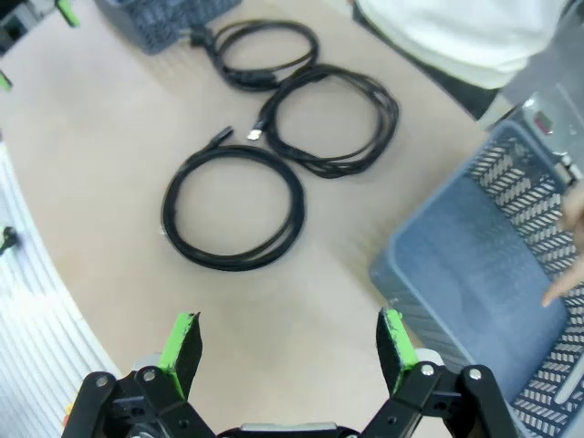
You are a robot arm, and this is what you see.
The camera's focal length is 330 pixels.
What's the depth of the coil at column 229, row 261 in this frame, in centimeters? 36.9 cm
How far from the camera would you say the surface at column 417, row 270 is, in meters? 0.373 m
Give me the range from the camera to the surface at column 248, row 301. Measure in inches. 14.5 in
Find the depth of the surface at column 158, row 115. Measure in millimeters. 426 mm
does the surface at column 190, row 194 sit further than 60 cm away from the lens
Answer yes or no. no
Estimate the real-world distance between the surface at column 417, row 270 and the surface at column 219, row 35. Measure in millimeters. 437 mm
